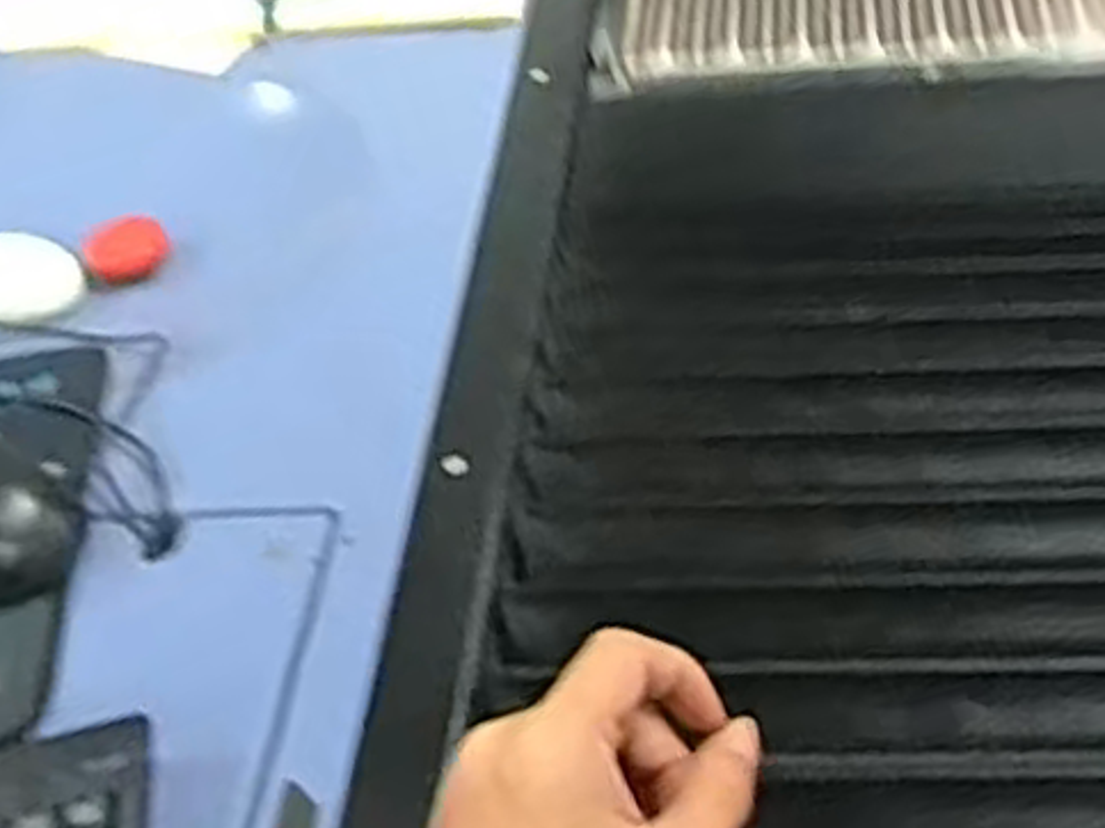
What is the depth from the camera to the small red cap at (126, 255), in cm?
72.6
